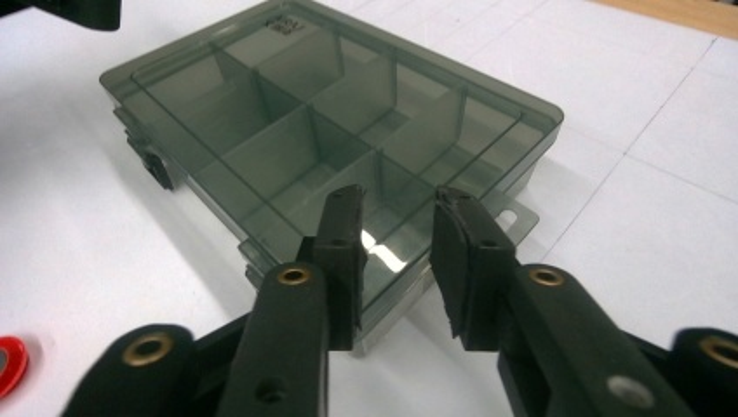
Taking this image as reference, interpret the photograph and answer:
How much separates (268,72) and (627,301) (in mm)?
210

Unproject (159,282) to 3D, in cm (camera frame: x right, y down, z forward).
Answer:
(-9.9, 3.5, 17.8)

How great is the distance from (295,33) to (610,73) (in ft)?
0.672

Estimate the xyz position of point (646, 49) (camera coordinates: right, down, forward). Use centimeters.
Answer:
(19.4, -11.1, 26.1)

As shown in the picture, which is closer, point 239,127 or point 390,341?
point 390,341

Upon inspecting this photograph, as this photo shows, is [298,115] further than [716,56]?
No

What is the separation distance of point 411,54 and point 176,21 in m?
0.251

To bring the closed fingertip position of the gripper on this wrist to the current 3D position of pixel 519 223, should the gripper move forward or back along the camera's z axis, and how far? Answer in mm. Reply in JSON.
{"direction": "forward", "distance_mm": 33}

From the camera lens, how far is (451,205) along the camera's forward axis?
82mm

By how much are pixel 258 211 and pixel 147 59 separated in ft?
0.450

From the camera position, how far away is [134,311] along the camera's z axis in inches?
6.70

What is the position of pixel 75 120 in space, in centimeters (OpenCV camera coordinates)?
(-20.1, -6.0, 25.8)

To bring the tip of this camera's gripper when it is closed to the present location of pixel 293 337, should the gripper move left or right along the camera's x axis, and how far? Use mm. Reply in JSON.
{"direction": "left", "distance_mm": 20}

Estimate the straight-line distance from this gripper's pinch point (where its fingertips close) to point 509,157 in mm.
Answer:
65

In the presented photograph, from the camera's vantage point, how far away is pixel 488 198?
0.143 metres

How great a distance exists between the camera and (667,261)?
0.166 m

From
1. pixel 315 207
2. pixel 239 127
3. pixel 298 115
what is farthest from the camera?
pixel 239 127

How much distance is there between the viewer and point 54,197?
0.708ft

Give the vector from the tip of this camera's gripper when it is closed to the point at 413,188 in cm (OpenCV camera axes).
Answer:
(1.0, -1.5, 4.6)

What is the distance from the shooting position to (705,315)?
151mm

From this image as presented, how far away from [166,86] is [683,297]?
0.275 m

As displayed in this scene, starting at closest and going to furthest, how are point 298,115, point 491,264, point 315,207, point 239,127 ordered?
1. point 491,264
2. point 315,207
3. point 298,115
4. point 239,127

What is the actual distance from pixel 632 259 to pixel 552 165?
62mm

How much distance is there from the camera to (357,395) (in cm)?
14.3

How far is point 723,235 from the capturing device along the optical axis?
0.172 m

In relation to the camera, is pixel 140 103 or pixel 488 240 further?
pixel 140 103

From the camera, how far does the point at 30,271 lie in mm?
186
